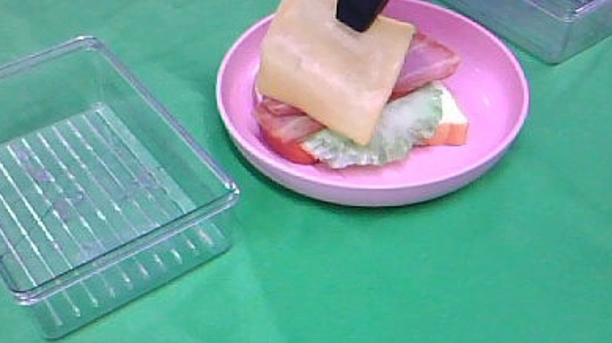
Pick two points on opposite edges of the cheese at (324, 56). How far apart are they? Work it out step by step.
Physical size ≈ 8.5 cm
Edge pixels: (268, 31), (393, 87)
Size in pixels = sqrt((393 - 268)^2 + (87 - 31)^2) = 137 px
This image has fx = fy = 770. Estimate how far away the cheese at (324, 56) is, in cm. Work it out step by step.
Distance from the camera = focal length * physical size / size in pixels = 770 * 8.5 / 137 = 47.8 cm
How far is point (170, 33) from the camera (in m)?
0.619
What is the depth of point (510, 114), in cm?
52.1
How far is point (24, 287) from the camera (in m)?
0.452
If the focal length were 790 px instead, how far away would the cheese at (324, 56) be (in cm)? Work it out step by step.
Distance from the camera = focal length * physical size / size in pixels = 790 * 8.5 / 137 = 49.0 cm
